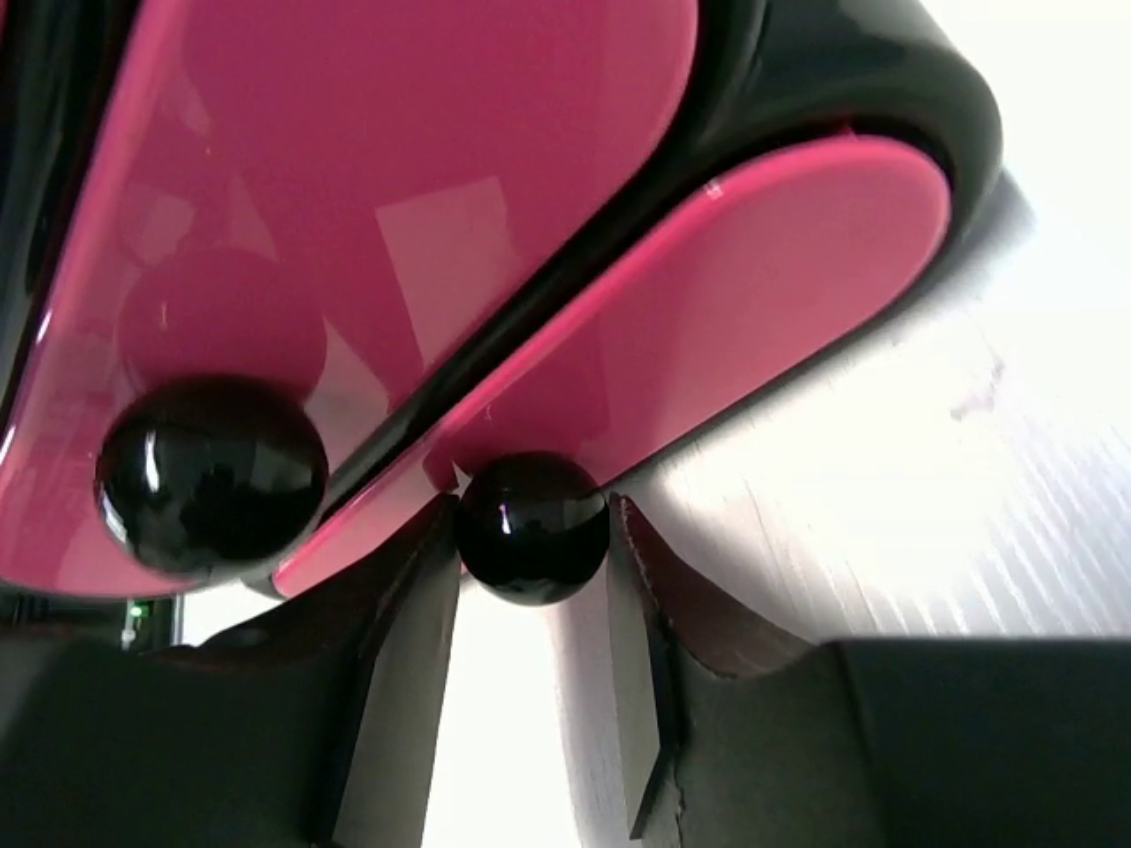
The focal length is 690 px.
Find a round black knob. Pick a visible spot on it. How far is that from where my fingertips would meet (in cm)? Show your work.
Where the fingertips would meet: pixel (536, 511), depth ≈ 14.9 cm
Round black knob: pixel (532, 520), depth ≈ 12.5 cm
Forward = object depth - fingertip depth = 12.5 - 14.9 = -2.4 cm
Right of the fingertips ≈ 0.0 cm
Down from the fingertips ≈ -0.1 cm
Distance = sqrt(forward^2 + right^2 + down^2) = sqrt((-2.4)^2 + 0.0^2 + (-0.1)^2) = 2.4 cm
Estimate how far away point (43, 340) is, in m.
0.09
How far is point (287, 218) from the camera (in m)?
0.07
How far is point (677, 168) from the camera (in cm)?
8.1
